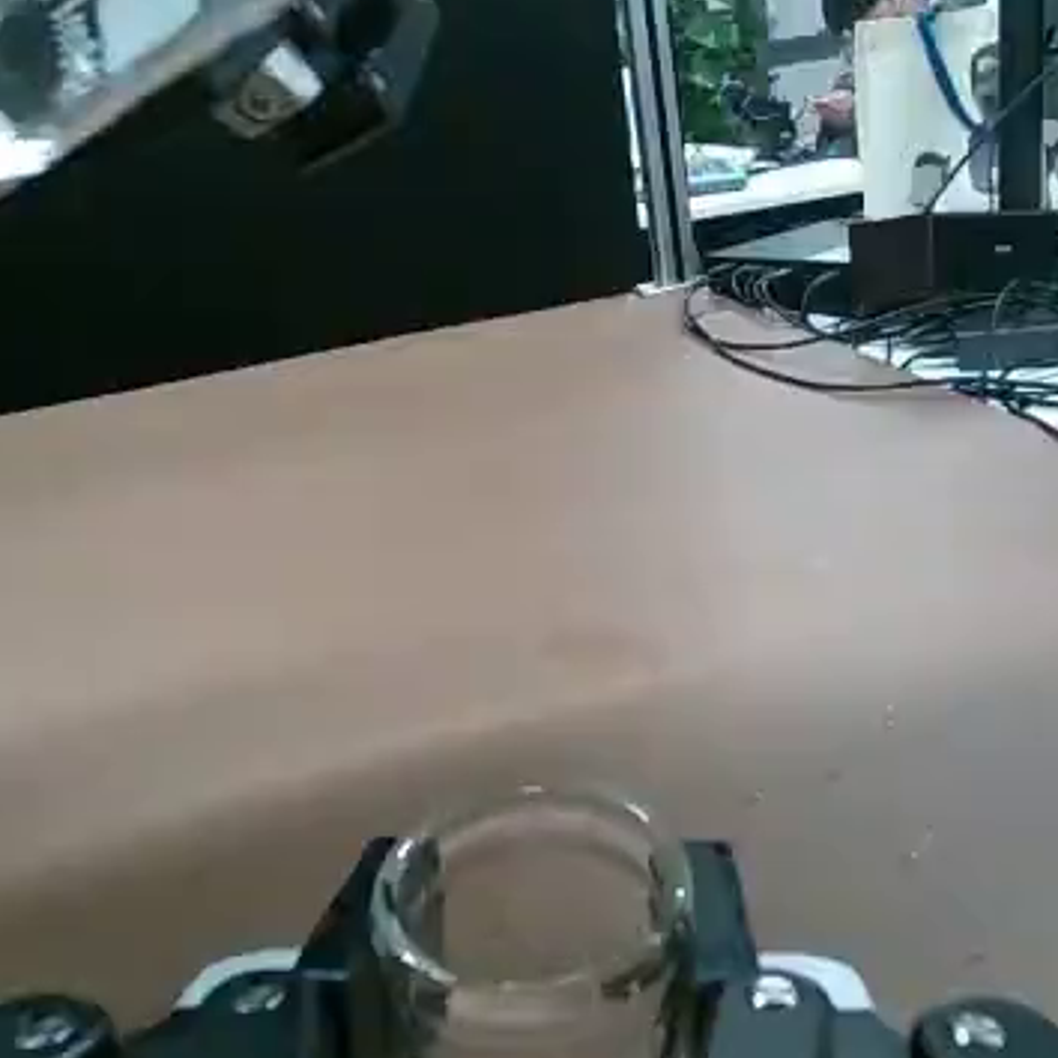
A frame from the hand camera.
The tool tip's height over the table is 15.4 centimetres.
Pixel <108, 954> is 0.0 centimetres above the table.
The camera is 25.9 centimetres above the table.
